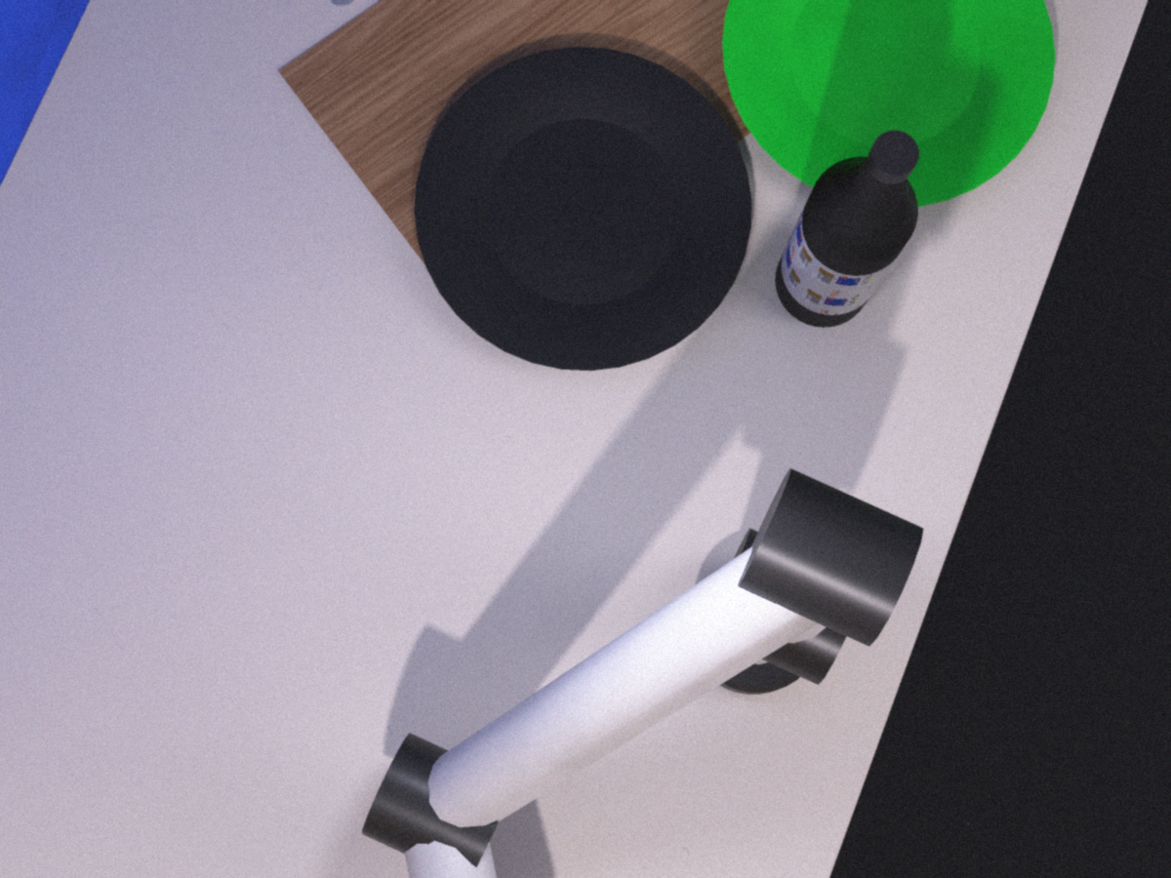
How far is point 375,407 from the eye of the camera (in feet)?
4.653

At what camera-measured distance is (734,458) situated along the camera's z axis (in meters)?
1.418

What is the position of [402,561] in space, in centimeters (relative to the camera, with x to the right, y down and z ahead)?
(-14.0, 9.4, 139.7)

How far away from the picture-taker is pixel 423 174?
1435 millimetres

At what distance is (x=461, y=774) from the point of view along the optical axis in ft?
4.023

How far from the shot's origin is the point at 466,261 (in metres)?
1.428

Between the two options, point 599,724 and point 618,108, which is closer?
point 599,724

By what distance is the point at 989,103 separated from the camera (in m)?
1.465

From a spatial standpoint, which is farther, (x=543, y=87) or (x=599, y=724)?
(x=543, y=87)

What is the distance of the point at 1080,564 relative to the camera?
2.321 metres

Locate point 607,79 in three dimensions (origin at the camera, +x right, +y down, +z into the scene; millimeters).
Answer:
(18, -287, 1457)

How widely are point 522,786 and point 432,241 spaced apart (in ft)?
1.479

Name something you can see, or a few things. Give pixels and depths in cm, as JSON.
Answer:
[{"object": "bottle", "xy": [850, 233], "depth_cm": 123.6}]

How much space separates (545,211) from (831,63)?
0.862 feet

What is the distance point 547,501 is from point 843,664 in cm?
25.8

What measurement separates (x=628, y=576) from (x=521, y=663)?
0.106m

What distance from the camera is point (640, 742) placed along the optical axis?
137.6 centimetres
